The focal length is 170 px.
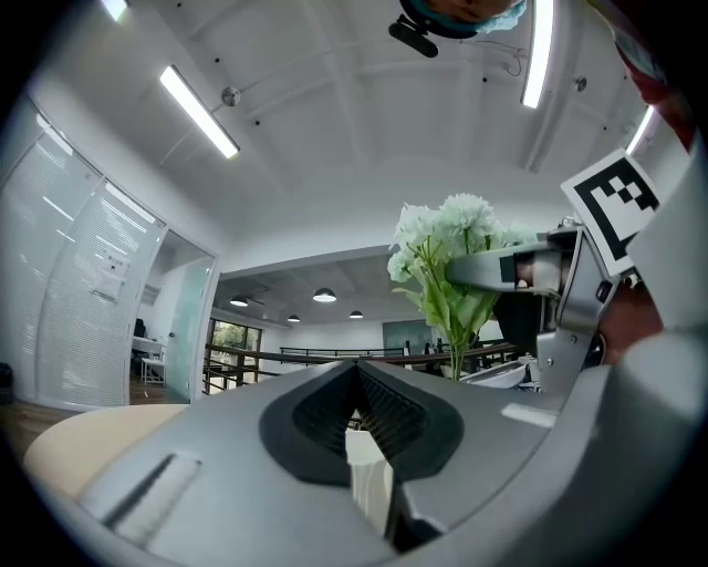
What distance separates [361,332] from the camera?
693.2cm

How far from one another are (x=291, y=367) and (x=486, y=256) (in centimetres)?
883.4

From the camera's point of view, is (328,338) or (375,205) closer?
(375,205)

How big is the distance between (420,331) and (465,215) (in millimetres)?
7435

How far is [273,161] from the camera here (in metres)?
2.200

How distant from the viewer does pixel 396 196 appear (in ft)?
6.805

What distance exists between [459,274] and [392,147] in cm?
292.8

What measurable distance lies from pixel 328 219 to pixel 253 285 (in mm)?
5018

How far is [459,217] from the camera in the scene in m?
0.143

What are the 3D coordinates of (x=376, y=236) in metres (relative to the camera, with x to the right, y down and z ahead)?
(0.270, -0.527, 1.914)

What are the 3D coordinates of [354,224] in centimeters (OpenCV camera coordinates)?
(1.1, -72.9, 206.8)

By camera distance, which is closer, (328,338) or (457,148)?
(457,148)

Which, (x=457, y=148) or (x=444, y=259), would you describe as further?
(x=457, y=148)

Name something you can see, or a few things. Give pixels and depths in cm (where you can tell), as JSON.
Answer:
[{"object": "vase", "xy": [372, 486]}, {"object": "flowers", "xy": [448, 249], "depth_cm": 16.3}]

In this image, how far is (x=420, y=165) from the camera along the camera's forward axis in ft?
7.209

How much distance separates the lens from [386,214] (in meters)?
2.005

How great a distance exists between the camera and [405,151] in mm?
2184

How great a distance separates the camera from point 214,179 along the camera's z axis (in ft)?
6.880
